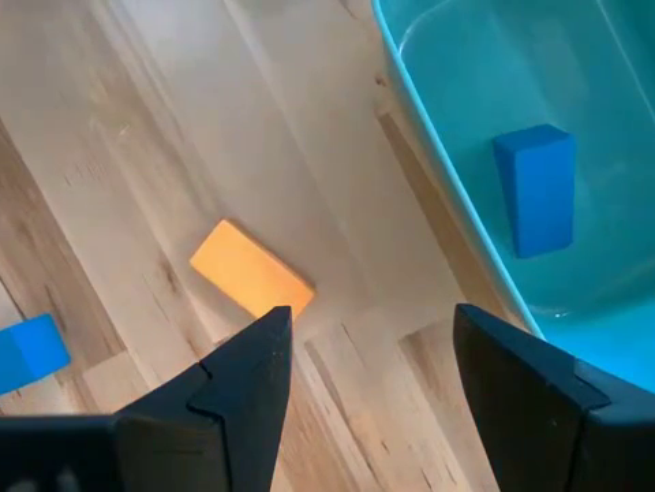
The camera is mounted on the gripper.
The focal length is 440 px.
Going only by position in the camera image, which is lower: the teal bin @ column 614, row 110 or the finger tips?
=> the finger tips
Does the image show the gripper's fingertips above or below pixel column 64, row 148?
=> below
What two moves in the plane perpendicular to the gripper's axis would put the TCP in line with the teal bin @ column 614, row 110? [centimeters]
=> 13.8 cm right, then 4.2 cm up
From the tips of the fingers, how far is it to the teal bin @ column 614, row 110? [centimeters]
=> 20.7 cm
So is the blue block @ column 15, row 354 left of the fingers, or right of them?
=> left
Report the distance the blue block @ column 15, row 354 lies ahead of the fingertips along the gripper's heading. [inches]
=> 3.4 in
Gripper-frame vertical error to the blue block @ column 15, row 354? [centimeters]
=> 6.8 cm down
